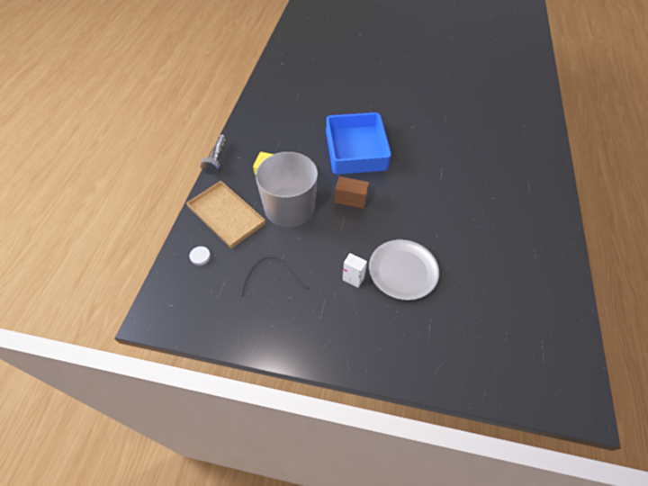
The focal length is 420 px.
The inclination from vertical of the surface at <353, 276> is 0 deg.
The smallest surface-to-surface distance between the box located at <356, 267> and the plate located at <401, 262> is 0.014 metres.
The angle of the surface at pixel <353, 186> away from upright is 89 deg.
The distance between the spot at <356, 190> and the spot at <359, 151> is 0.188 metres.
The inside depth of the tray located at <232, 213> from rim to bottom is 0.013 metres.
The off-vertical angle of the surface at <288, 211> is 3 deg.
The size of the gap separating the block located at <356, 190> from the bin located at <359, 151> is 0.058 metres.
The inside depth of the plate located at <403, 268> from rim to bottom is 0.011 metres.
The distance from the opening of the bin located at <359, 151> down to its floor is 0.043 metres.
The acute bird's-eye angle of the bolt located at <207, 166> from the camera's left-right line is 81 deg.
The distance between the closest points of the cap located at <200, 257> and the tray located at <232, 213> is 0.043 metres.
